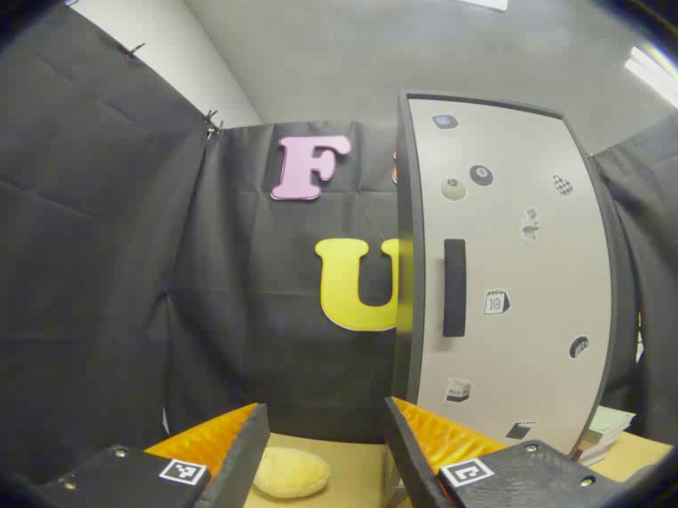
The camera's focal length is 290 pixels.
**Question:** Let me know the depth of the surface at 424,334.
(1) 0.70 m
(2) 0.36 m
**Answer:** 2

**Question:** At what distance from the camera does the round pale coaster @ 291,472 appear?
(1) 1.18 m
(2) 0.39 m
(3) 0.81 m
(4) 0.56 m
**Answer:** 2

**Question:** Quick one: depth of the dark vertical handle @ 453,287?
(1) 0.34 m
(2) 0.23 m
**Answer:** 1

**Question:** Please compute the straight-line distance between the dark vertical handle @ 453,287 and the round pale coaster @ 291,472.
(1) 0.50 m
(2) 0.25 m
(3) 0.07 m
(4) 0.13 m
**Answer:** 1

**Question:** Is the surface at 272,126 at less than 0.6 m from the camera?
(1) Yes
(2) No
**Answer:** 2

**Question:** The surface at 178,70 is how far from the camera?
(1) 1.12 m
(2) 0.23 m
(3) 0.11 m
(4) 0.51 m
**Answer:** 1

